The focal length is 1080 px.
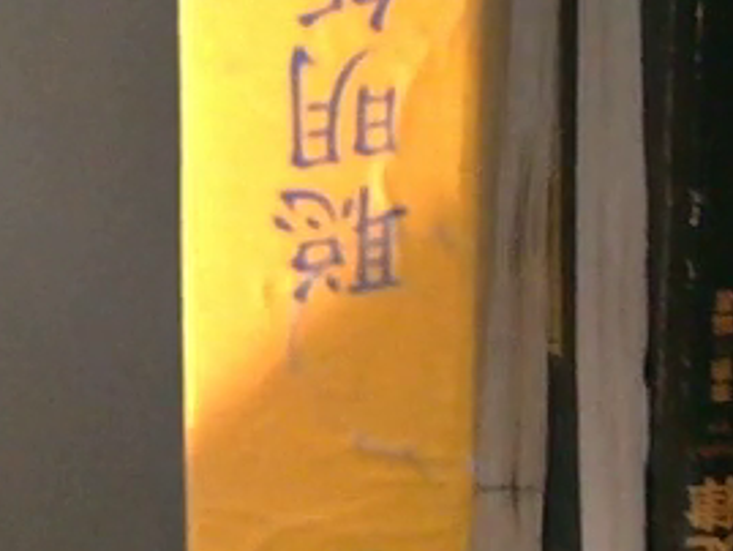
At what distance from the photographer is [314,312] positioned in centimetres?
4.7

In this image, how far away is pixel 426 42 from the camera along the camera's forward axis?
0.154 feet

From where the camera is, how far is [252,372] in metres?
0.047

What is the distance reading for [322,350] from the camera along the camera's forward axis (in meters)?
0.047

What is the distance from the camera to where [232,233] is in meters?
0.046

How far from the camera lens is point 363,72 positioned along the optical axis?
46 millimetres

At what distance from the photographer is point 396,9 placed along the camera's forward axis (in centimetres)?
4.6

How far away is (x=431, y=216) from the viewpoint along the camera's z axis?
48 mm

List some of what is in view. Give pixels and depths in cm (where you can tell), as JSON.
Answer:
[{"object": "thin yellow book", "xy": [331, 271], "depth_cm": 4.7}, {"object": "black book", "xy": [718, 328]}]
